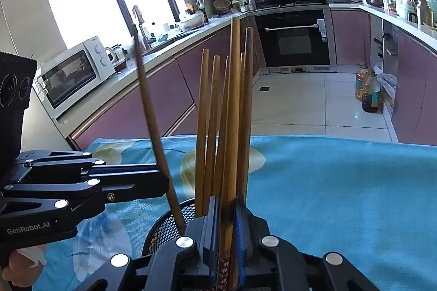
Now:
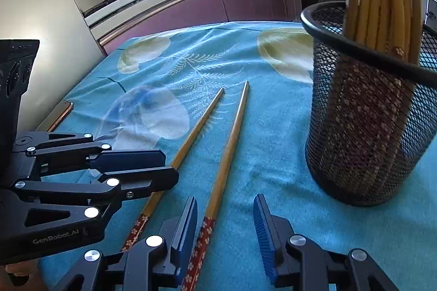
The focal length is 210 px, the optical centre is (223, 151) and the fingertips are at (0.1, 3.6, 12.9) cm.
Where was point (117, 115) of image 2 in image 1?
[88, 234]
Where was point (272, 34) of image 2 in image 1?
[191, 158]
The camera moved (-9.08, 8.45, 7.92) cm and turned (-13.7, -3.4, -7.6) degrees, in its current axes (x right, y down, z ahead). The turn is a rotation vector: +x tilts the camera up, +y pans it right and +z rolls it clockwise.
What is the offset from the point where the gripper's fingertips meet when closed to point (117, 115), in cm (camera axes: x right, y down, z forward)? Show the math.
Same point in image 1: (88, 234)
Lens distortion: too large to triangulate
Depth by eye ≈ 23.5 cm
Right of the camera ≈ -13.3 cm
Down from the camera ≈ -4.5 cm
From the fingertips = (right, down, depth) − fingertips = (-13.3, -4.5, 23.5) − (0.1, 3.6, 12.9) = (-13.4, -8.1, 10.6) cm
Is that point where the fingertips would close? no
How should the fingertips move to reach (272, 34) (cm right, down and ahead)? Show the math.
Same point in image 1: (191, 158)
Lens distortion: too large to triangulate
Depth by eye ≈ 24.9 cm
Right of the camera ≈ 6.6 cm
Down from the camera ≈ -16.0 cm
From the fingertips = (right, down, depth) − fingertips = (6.6, -16.0, 24.9) − (0.1, 3.6, 12.9) = (6.5, -19.6, 12.0) cm
Is that point where the fingertips would close? no
